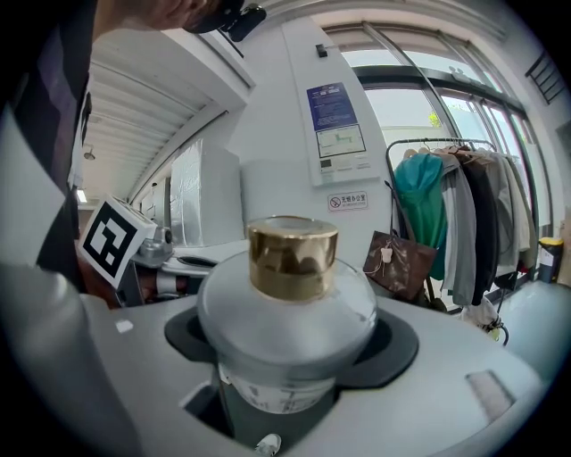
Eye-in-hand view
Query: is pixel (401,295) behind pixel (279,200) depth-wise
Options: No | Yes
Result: No
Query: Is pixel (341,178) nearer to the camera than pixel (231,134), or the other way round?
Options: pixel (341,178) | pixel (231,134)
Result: pixel (341,178)
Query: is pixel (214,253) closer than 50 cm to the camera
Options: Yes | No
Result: No
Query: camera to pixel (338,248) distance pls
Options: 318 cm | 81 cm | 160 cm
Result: 81 cm
